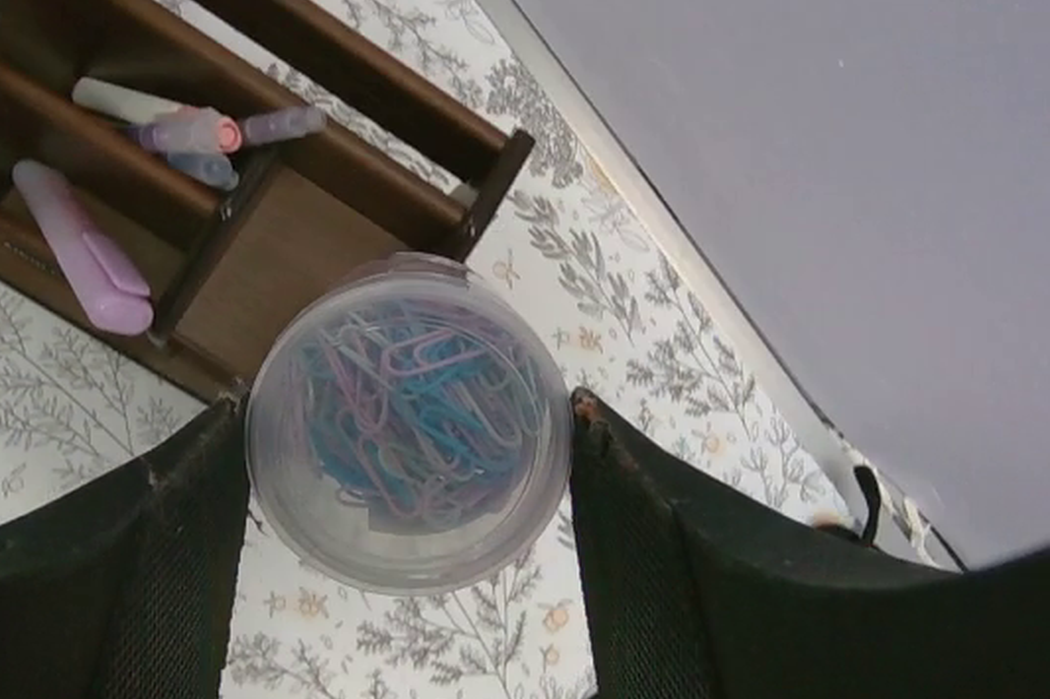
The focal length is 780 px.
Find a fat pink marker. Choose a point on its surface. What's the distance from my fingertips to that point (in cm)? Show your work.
Where the fingertips would meet: pixel (413, 403), depth ≈ 14.9 cm
Fat pink marker: pixel (111, 290), depth ≈ 27.0 cm
Ahead = object depth - fingertip depth = 27.0 - 14.9 = 12.1 cm
Right of the fingertips ≈ -10.7 cm
Down from the fingertips ≈ -2.4 cm
Total distance = √(ahead² + right² + down²) = √(12.1² + (-10.7)² + (-2.4)²) = 16.3 cm
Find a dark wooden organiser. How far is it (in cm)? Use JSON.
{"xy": [322, 205], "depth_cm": 31.2}
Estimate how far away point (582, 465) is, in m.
0.134
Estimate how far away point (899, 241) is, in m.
0.377
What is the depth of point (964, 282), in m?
0.364
